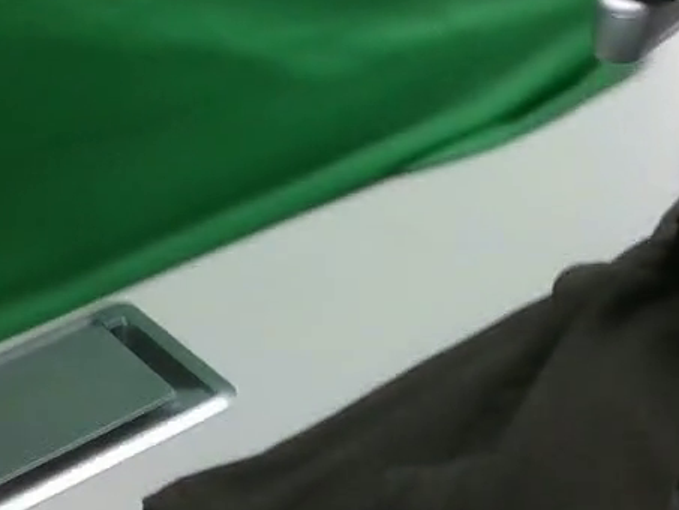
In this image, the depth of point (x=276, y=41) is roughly 28.5 inches.
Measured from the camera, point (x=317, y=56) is 29.2 inches away.
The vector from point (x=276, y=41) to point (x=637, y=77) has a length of 10.5 inches.
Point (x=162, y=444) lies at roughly 23.4 inches from the camera.
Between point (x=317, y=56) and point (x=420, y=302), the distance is 6.3 inches.
